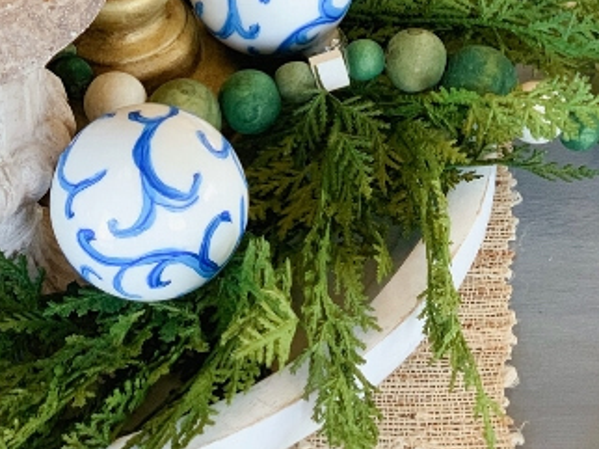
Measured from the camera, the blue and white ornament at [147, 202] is 99.4 cm away.
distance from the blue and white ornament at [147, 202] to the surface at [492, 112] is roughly 16.9 cm
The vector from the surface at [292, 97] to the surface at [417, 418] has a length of 15.9 cm.
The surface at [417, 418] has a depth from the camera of 106.4 cm.
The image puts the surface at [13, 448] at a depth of 99.0 cm.
